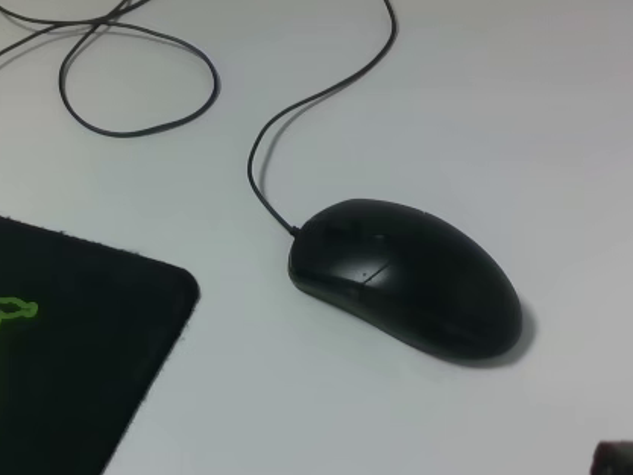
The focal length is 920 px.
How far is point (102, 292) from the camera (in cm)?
46.4
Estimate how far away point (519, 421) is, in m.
0.40
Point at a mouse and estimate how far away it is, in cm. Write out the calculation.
Location: (406, 275)
Edge pixels: (305, 222), (522, 331)
Apparent span = √((522 − 305)² + (331 − 222)²) = 243 px
Physical span ≈ 11.2 cm
Depth = focal length × physical span / apparent span = 920 × 11.2 / 243 = 42.4 cm
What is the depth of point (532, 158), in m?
0.50
